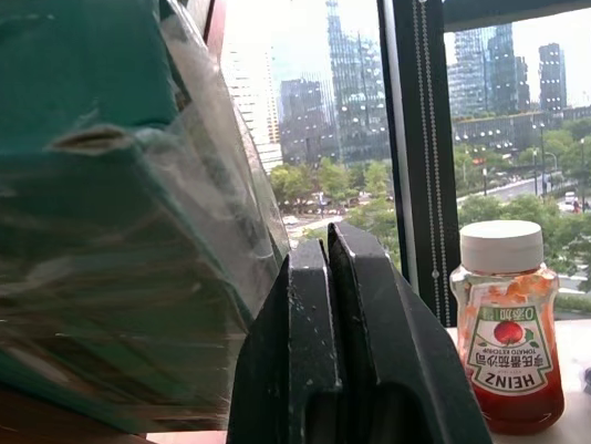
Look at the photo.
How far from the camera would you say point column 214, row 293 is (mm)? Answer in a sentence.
It's 82 millimetres away.
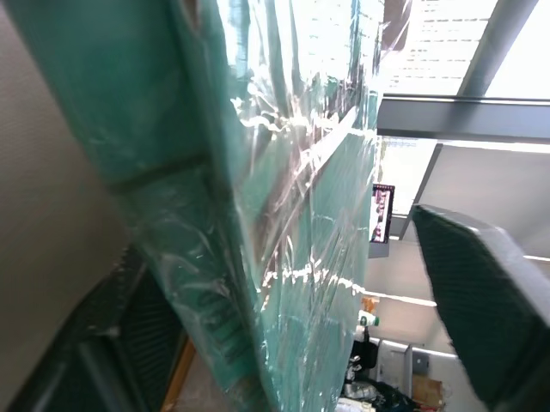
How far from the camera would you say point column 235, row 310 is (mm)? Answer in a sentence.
It's 62 millimetres away.
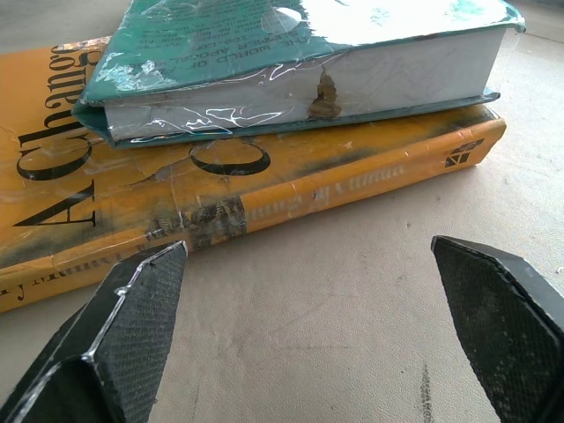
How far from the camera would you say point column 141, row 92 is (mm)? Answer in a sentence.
It's 122 millimetres away.
